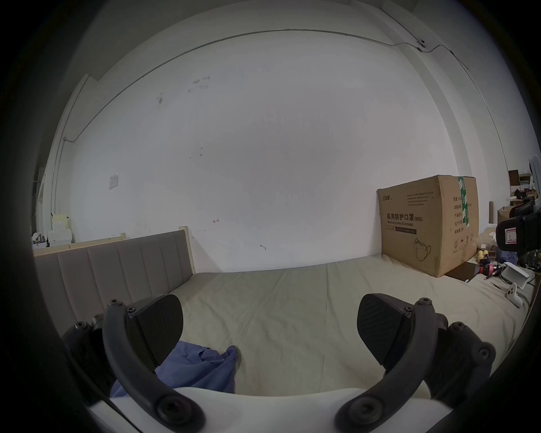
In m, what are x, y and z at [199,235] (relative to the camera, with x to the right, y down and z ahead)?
(-0.549, 0.143, 1.157)

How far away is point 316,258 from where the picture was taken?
109.6cm

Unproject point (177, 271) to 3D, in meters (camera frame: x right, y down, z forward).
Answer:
(-0.626, 0.369, 0.922)

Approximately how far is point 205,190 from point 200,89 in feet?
3.483

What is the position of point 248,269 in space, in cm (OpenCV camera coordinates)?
(-16.2, 38.6, 113.4)

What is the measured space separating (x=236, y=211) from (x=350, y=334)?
3.266 feet

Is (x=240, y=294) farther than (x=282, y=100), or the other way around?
(x=282, y=100)

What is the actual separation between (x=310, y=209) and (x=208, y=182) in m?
0.785

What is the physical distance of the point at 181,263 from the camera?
38.76 inches

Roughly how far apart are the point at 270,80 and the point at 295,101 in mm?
344

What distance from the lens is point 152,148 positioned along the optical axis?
3.871 feet

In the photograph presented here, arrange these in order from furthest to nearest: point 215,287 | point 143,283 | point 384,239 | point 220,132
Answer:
point 220,132
point 384,239
point 215,287
point 143,283

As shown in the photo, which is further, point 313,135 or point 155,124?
point 155,124

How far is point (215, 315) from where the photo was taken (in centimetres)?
55.2

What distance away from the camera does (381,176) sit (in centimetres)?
104.3

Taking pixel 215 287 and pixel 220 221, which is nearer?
pixel 215 287

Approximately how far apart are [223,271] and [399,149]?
1802 mm

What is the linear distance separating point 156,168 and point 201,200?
1.986 feet

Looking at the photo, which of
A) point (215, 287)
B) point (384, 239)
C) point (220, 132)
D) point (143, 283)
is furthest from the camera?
point (220, 132)

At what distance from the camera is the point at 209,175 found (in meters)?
1.142

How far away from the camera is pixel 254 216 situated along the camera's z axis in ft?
3.686

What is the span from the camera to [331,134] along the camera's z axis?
1.066m

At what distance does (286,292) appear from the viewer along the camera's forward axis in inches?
28.27
